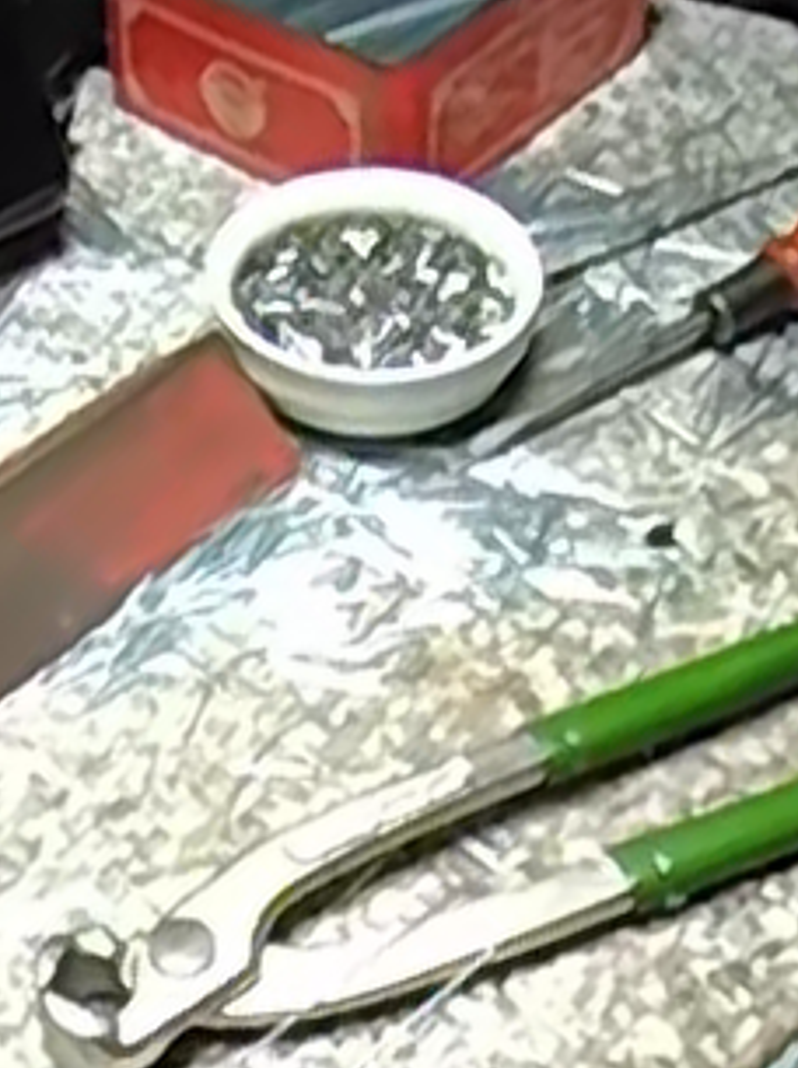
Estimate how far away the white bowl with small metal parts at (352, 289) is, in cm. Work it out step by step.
Edge pixels: (204, 295), (544, 295)
Real size ≈ 7.6 cm
Apparent size = 544 − 204 = 340 px
Focal length ≈ 2130 px
Depth = focal length × real size / apparent size = 2130 × 7.6 / 340 = 47.6 cm
